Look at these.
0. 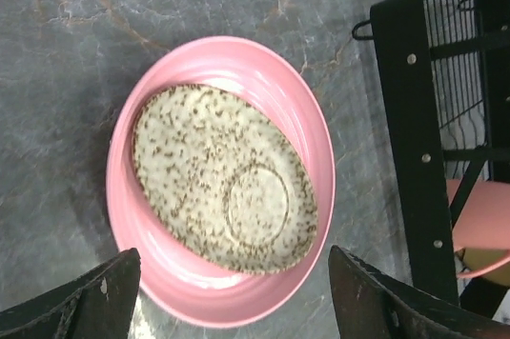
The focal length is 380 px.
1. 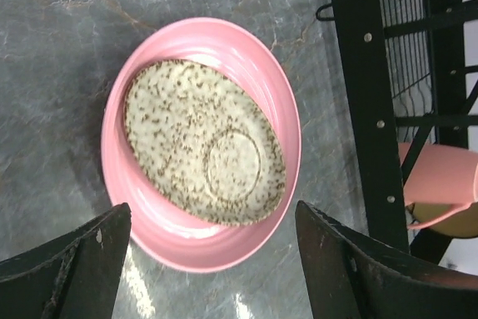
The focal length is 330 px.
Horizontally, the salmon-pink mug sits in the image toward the right.
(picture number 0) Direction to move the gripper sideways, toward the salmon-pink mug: right.
